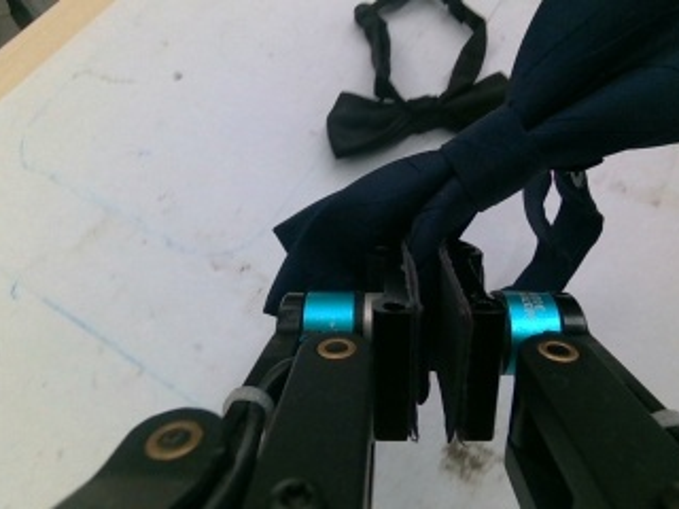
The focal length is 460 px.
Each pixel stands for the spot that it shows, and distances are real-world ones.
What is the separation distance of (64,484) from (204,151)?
0.17 meters

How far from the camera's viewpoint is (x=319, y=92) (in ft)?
0.88

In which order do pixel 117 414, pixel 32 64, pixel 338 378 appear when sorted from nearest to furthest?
pixel 338 378
pixel 117 414
pixel 32 64

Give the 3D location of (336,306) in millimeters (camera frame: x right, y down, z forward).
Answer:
(0, 10, 85)

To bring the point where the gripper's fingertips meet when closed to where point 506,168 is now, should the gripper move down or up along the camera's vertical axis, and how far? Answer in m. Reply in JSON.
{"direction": "up", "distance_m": 0.023}

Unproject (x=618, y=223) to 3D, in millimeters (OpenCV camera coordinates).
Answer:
(130, -14, 205)

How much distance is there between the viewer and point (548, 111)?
8.2cm

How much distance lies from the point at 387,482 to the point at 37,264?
0.20 meters

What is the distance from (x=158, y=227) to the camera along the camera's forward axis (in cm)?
24.4

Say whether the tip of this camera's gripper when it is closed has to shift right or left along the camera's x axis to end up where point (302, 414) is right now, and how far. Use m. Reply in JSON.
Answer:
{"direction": "left", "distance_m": 0.023}

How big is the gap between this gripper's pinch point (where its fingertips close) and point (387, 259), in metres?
0.03

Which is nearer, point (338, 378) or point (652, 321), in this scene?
point (338, 378)

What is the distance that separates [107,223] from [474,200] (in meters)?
0.22

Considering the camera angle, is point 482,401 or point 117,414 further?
point 117,414

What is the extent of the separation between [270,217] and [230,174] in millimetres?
37

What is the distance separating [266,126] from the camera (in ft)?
0.86

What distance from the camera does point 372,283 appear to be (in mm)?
93

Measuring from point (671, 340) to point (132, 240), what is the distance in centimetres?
25.4

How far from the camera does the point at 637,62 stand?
76 mm

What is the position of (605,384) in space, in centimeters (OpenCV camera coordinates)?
(3.7, 1.8, 6.1)

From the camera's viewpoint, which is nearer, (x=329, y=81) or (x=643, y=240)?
(x=643, y=240)

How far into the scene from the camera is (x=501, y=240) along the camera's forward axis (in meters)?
0.21

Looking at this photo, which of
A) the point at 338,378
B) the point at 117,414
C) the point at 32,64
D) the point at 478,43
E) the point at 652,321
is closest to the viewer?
the point at 338,378

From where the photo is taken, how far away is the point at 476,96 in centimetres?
23.0

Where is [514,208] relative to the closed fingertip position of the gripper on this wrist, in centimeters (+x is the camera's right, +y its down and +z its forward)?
(6.6, -2.9, 10.4)

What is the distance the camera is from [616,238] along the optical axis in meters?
0.20

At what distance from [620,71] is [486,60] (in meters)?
0.20
